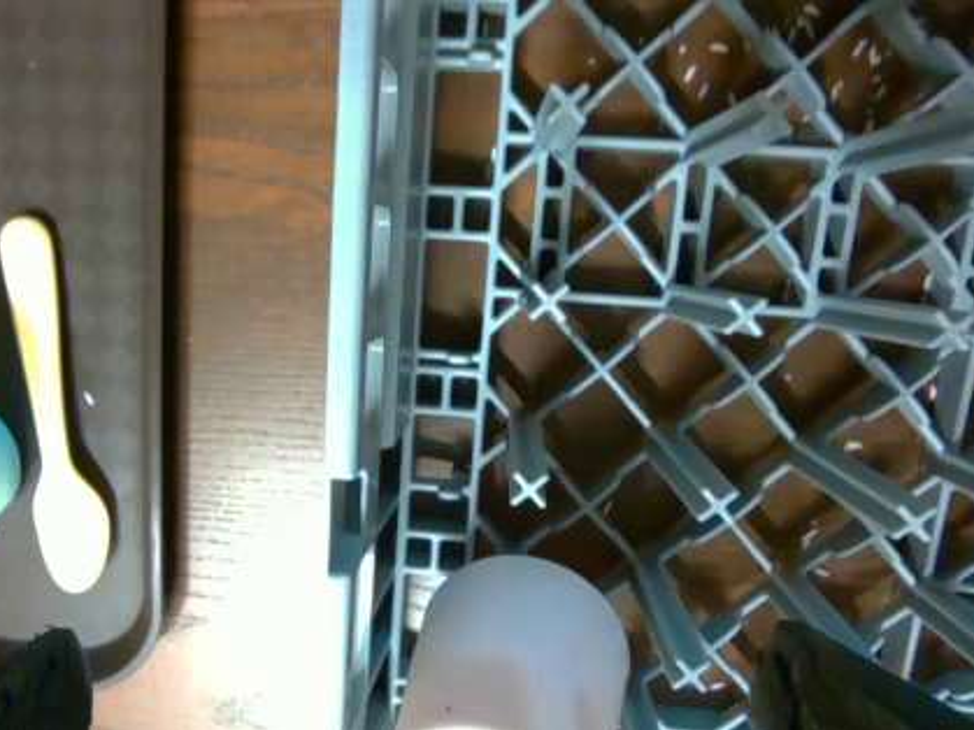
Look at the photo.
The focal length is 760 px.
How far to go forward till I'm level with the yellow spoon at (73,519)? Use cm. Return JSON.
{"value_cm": 20.8}
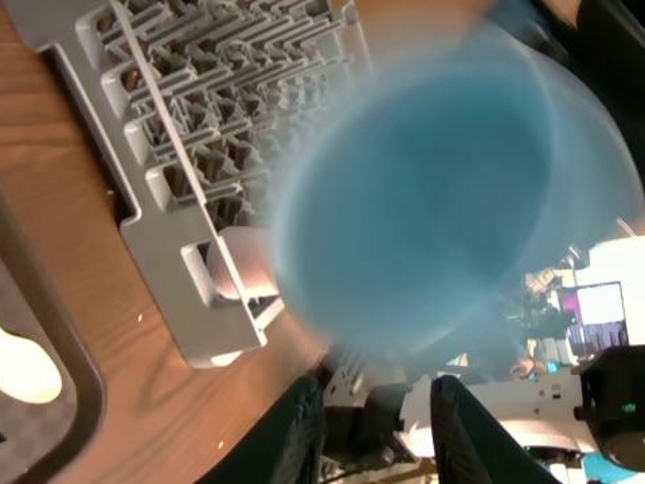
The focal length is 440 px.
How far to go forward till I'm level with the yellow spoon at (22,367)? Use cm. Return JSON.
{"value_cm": 16.2}
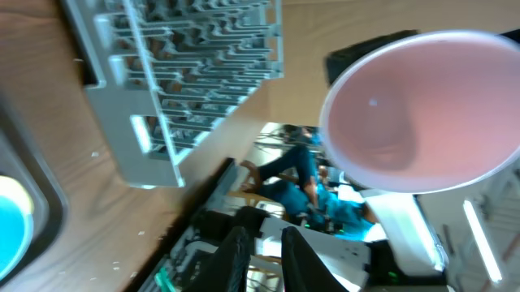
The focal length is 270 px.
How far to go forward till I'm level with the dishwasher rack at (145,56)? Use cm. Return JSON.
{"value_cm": 21.5}
